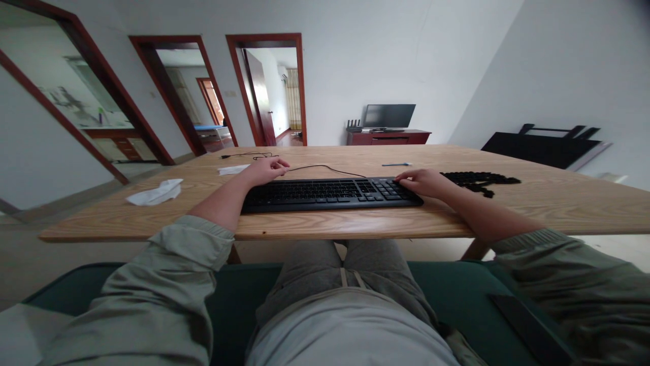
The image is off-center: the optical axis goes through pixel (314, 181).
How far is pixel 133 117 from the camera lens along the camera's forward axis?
78.95 inches

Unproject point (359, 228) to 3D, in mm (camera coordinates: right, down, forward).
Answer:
(84, 116, 292)

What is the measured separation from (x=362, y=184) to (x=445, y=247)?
102.3cm

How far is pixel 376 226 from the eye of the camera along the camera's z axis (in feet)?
0.962

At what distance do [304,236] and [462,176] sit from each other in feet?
1.743

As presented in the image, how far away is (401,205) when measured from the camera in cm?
35.0

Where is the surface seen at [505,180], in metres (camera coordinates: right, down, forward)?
(0.553, 0.000, 0.453)

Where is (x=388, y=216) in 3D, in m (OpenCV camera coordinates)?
(0.151, 0.095, 0.319)

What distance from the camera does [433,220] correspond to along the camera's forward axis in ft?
0.997

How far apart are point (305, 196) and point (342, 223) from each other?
0.117 m

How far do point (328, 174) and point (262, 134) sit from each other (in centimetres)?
275.9

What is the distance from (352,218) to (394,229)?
0.077 metres

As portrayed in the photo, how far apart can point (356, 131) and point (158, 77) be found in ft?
9.042

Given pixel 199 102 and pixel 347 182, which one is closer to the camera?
pixel 347 182

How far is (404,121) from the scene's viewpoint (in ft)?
7.867

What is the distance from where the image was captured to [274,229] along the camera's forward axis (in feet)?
0.953

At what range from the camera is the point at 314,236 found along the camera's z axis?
281 millimetres

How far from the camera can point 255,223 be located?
305 mm

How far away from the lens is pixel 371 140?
2295 mm
